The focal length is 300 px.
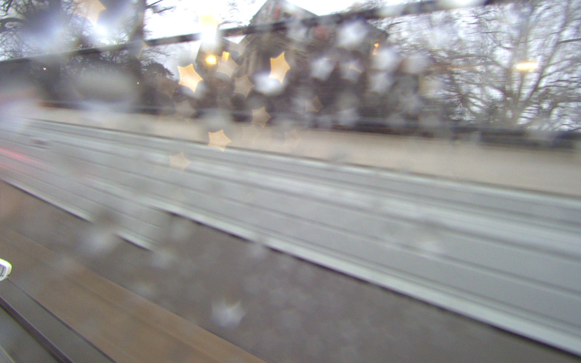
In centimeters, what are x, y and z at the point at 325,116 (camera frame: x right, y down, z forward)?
(28, -59, 251)

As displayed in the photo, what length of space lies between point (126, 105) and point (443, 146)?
7.69m

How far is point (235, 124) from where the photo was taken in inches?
490

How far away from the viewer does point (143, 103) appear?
392cm

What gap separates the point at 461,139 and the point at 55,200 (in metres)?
10.4

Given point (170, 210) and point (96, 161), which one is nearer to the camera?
point (170, 210)

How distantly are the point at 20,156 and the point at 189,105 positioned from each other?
954 cm

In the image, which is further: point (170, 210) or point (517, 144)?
point (517, 144)

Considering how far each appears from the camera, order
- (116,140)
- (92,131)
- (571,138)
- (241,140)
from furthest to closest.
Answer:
1. (241,140)
2. (571,138)
3. (92,131)
4. (116,140)

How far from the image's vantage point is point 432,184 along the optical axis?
1979 mm

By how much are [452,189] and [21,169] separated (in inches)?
278

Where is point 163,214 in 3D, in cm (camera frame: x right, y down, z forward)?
(-145, 26, 337)

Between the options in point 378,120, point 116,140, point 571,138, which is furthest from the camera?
point 571,138

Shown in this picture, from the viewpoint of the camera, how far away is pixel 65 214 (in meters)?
4.54

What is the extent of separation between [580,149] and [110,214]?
10.9m

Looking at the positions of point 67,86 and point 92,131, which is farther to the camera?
point 67,86

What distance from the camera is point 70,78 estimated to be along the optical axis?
16.9 ft

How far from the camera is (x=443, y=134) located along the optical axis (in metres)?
8.24

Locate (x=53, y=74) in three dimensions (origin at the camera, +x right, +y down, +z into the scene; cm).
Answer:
(-448, -207, 561)

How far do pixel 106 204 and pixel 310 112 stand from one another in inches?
121

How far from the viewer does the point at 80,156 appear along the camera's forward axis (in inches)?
173

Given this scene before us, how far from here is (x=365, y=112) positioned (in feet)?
7.83

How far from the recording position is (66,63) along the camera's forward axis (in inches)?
214
